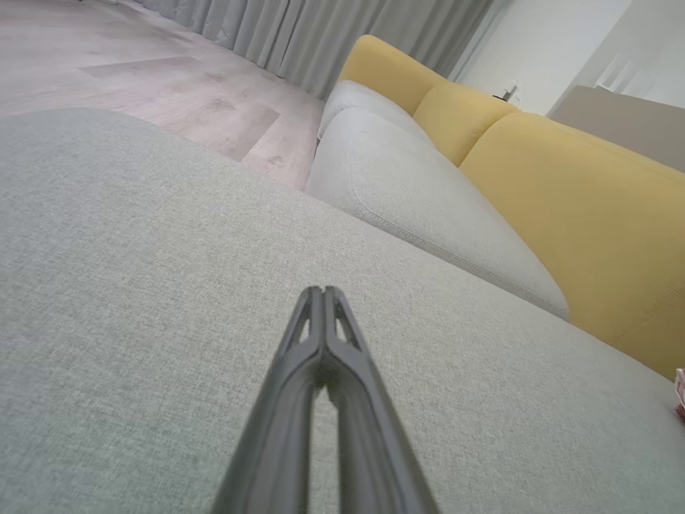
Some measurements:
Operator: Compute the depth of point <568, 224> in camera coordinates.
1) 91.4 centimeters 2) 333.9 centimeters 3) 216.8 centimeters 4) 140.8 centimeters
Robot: 1) 91.4 centimeters
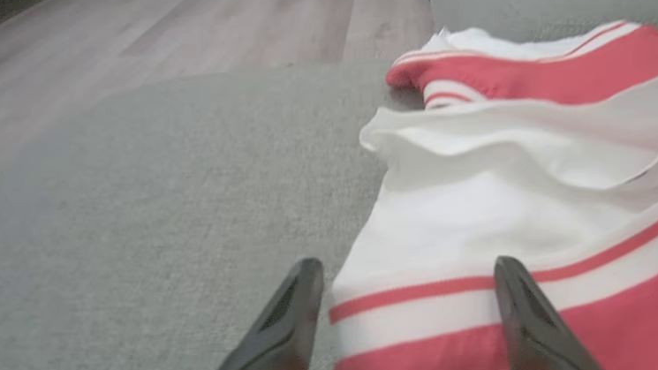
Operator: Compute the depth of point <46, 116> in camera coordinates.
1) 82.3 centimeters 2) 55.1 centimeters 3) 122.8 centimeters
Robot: 3) 122.8 centimeters
